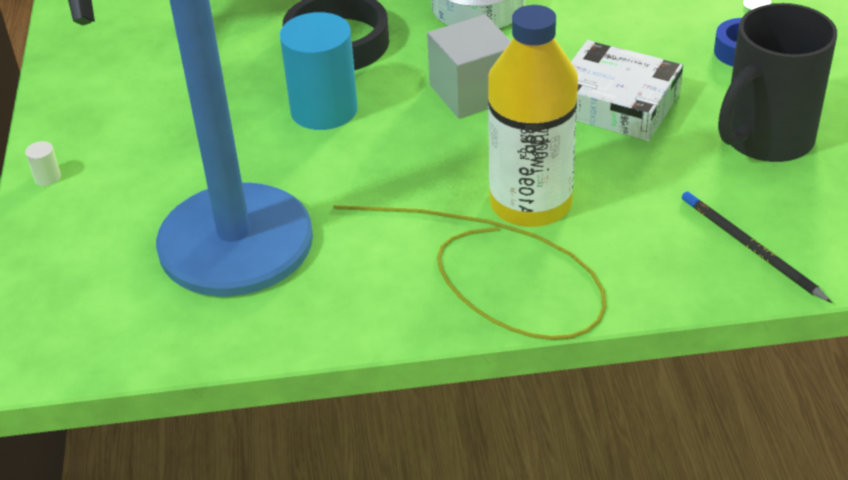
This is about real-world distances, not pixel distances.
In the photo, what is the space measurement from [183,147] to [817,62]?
496 mm

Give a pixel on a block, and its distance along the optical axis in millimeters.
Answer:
[464, 63], 1032 millimeters

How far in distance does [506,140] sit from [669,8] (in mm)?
330

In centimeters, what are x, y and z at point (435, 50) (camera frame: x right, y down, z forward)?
(0.9, -15.4, 106.2)

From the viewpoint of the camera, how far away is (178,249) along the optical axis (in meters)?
0.95

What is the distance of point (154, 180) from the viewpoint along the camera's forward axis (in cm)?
102.6

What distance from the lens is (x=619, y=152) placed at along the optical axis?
102.7cm

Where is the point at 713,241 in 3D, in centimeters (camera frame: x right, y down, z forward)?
(21.0, 0.1, 94.8)

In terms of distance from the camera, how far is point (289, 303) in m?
0.92

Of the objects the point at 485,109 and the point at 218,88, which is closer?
the point at 218,88

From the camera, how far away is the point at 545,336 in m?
0.88

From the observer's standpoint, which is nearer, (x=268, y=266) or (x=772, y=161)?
(x=268, y=266)

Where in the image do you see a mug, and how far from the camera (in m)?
(778, 82), 0.961 m

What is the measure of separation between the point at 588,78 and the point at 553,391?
1096 millimetres

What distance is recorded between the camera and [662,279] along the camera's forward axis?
922mm

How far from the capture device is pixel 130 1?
121.9cm

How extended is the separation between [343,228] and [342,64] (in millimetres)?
142

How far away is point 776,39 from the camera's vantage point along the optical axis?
1.01 m

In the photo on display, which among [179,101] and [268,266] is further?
[179,101]
